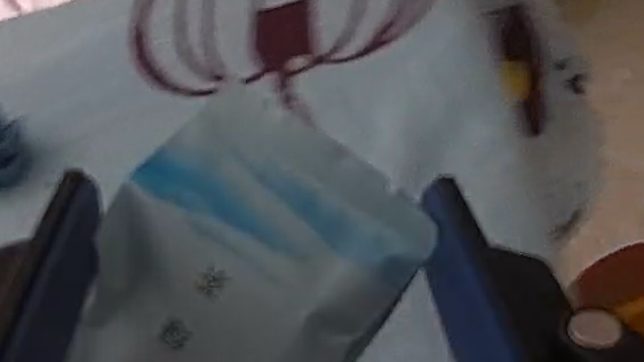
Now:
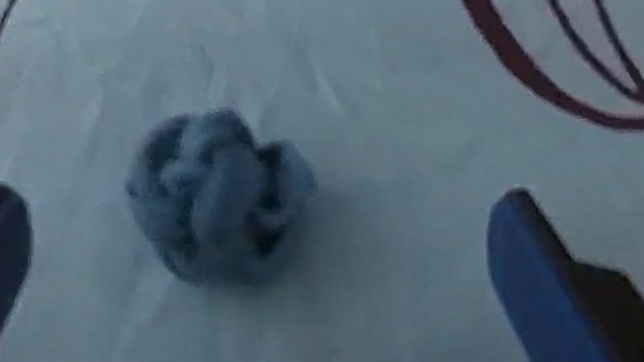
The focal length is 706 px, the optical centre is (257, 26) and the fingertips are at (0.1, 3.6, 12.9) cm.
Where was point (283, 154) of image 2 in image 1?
[15, 124]
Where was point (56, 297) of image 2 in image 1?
out of view
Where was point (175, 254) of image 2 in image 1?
out of view
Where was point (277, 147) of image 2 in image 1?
[14, 122]
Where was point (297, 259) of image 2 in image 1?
[24, 177]
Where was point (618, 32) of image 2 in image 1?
[217, 48]
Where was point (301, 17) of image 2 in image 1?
[56, 68]
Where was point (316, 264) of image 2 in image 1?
[33, 178]
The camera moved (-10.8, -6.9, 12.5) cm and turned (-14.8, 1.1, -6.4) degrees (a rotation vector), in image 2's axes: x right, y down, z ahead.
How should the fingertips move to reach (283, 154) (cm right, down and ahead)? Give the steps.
Match in image 1: (15, 124)
Lens distortion: too large to triangulate
Depth by eye ≈ 13.9 cm
Right of the camera = (x - centre x) × depth / focal length = (283 - 257) × 13.9 / 706 = 0.5 cm
Down from the camera = (y - centre y) × depth / focal length = (154 - 26) × 13.9 / 706 = 2.5 cm
From the fingertips = (right, down, depth) - fingertips = (0.5, 2.5, 13.9) - (0.1, 3.6, 12.9) = (0.4, -1.1, 1.0) cm
Would the fingertips close on that exact spot? maybe
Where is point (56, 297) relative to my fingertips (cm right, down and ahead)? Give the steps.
Match in image 1: out of view, so can't triangulate
Depth by eye ≈ 14.8 cm
Right of the camera ≈ -4.6 cm
Down from the camera ≈ 6.2 cm
From the fingertips = (right, down, depth) - fingertips = (-4.6, 6.2, 14.8) - (0.1, 3.6, 12.9) = (-4.7, 2.6, 1.9) cm
Would the fingertips close on that exact spot? no
